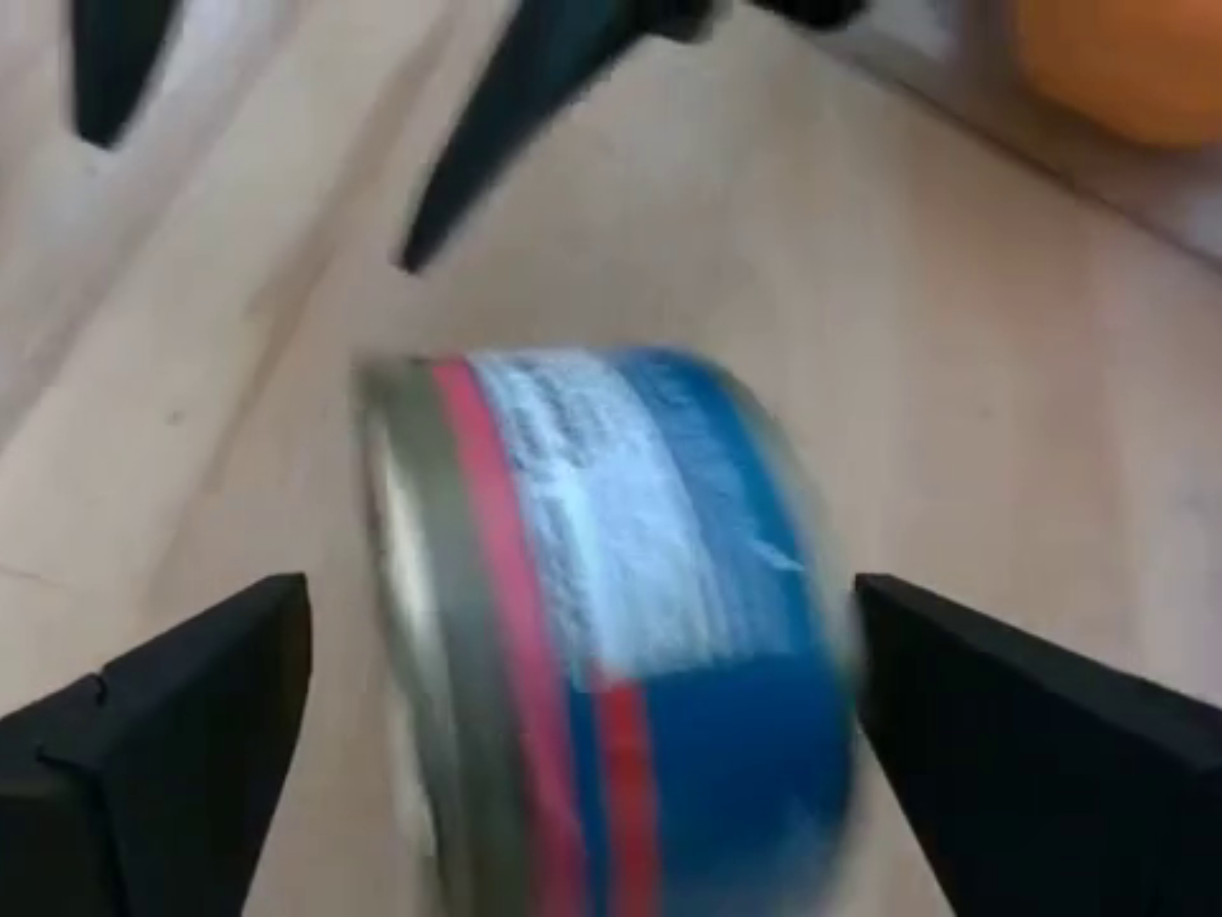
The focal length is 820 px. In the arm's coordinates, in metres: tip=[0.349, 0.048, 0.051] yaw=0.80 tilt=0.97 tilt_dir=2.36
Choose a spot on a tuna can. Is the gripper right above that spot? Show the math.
Tuna can: at (617, 607)
Where the gripper would land: (571, 601)
Gap right in the image ≈ 0.001 m
Gap up in the image ≈ -0.013 m
Image right, in the arm's axes = (cos(yaw), sin(yaw)) = (cos(0.80), sin(0.80)) = (0.697, 0.717)
Image up, in the arm's axes = (-sin(yaw), cos(yaw)) = (-0.717, 0.697)
Move = gap right × image right + gap up × image up = 0.001 × (0.697, 0.717) + (-0.013) × (-0.717, 0.697) = (0.010, -0.008) m
Goal = tip + move = (0.349, 0.048) + (0.010, -0.008) = (0.359, 0.040) m
Length of the move = √(0.010² + (-0.008)²) = 0.013 m
Lined up (within 0.02 m)? 0.013 < 0.02, so yes
